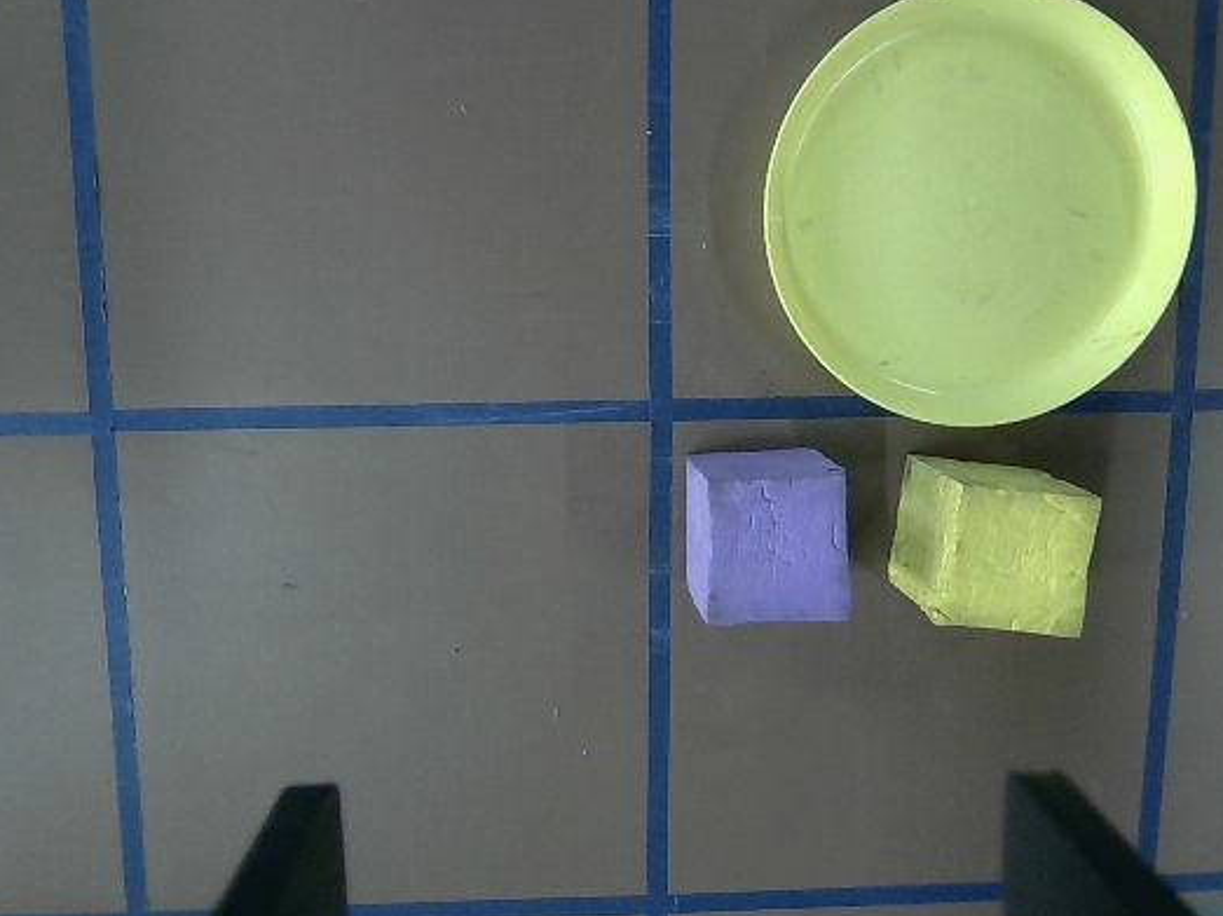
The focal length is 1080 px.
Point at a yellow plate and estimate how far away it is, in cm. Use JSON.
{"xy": [982, 202], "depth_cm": 46.8}
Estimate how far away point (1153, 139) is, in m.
0.460
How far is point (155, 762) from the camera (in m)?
0.497
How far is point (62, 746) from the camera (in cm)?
49.4
